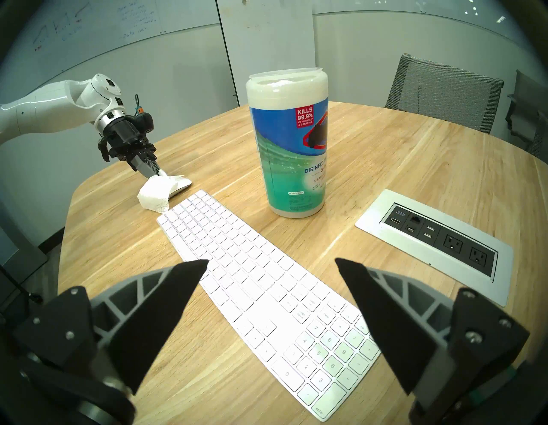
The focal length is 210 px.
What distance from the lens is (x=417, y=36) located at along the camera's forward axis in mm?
1538

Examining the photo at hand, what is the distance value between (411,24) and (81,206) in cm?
271.3

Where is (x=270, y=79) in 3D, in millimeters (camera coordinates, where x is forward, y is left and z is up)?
(231, 1, 149)

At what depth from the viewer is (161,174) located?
1.503 ft

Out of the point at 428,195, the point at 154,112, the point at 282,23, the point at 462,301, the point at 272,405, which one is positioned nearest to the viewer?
the point at 462,301

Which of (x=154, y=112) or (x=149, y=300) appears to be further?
(x=154, y=112)

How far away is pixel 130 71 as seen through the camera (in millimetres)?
1415

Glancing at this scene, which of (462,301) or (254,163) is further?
(254,163)

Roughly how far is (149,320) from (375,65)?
275.1 centimetres

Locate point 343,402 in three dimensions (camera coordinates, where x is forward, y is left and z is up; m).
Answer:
(0.164, -0.069, -0.186)

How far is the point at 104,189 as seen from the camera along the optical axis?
0.546 m

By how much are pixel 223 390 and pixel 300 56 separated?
2.735 metres

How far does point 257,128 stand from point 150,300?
249 millimetres

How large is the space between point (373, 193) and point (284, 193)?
181 mm

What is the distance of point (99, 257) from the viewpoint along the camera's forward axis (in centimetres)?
35.0

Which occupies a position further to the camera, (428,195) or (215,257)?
(428,195)

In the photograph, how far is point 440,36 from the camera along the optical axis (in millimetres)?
1381

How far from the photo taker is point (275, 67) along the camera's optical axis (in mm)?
2023

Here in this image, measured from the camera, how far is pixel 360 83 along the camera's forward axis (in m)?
2.233

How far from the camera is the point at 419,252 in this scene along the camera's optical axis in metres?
0.275

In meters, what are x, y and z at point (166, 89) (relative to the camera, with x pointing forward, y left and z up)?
(1.671, 0.911, 1.022)

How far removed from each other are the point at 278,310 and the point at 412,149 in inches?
19.38

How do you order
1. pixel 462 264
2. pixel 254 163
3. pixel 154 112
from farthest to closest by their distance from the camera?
pixel 154 112 → pixel 254 163 → pixel 462 264
